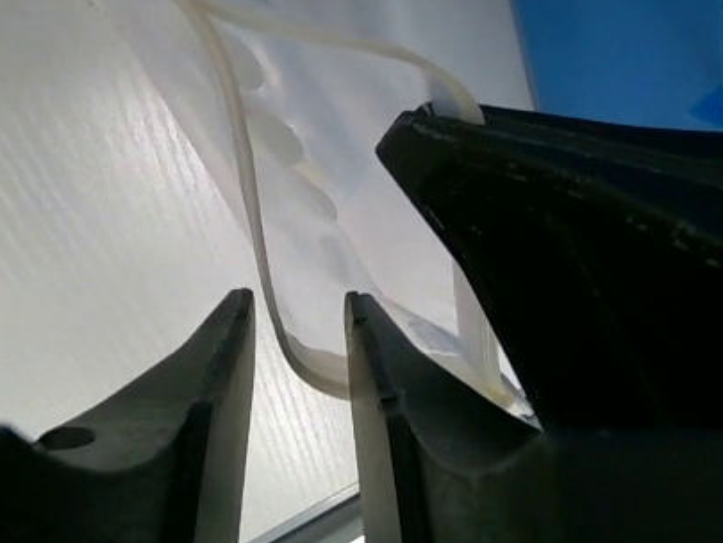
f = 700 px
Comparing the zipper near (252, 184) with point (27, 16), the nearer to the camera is point (27, 16).
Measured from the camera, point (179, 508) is 67 mm away.
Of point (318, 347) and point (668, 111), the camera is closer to point (668, 111).
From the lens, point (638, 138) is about 112 mm away.
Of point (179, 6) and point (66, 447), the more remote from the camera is point (179, 6).
